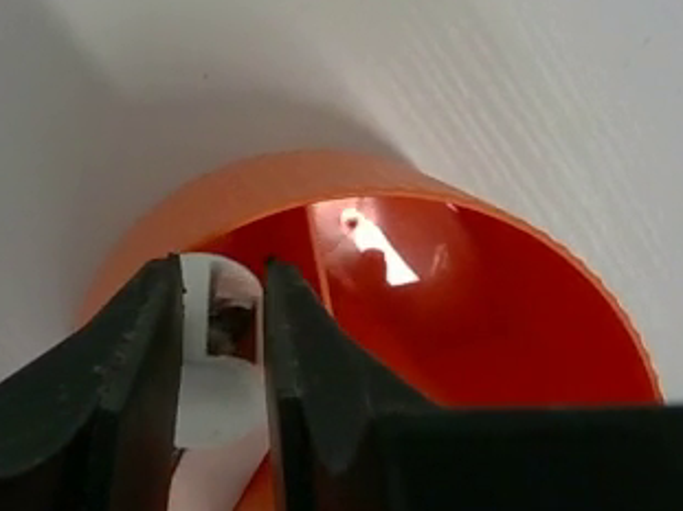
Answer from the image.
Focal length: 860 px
Report the depth value at the spot at pixel (x=49, y=387). Answer in cm.
=> Approx. 8.9 centimeters.
I'd like the distance from the camera to the spot at pixel (x=629, y=69). Answer in cm.
=> Approx. 29.2 centimeters.
How do the spot at pixel (x=280, y=286) and the spot at pixel (x=350, y=277) compare, which is closer to the camera?
=> The spot at pixel (x=280, y=286).
